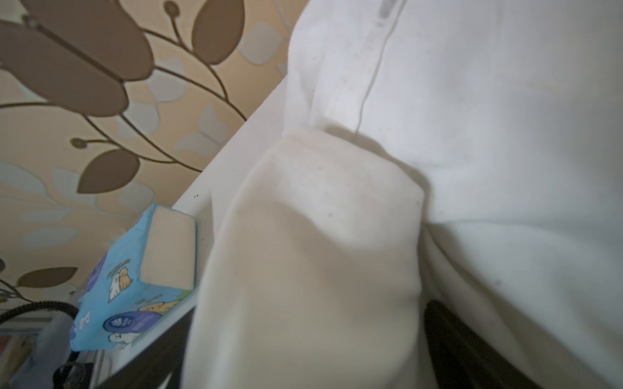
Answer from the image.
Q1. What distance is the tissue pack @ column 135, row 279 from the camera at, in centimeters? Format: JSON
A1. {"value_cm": 21.0}

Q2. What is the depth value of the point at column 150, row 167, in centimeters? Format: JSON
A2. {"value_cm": 40.2}

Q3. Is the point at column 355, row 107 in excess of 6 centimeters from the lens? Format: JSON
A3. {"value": true}

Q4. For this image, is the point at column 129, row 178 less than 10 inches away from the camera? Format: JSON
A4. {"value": false}

